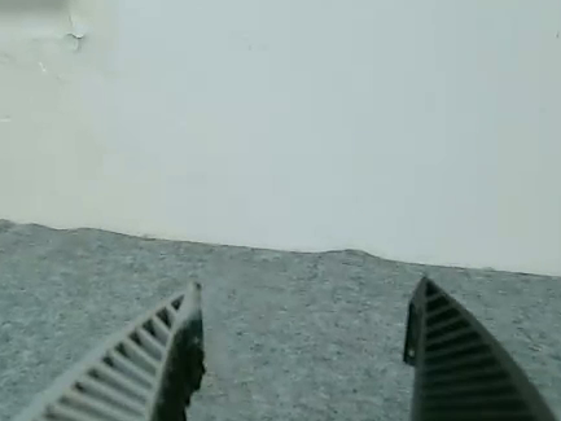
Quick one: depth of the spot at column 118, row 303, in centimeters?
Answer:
42.9cm
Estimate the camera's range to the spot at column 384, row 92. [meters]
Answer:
0.421m
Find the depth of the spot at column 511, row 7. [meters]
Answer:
0.378m
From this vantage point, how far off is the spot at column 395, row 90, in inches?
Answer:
16.5in
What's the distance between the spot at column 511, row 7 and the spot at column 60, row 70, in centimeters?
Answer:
34.5cm
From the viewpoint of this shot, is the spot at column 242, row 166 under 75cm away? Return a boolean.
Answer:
true
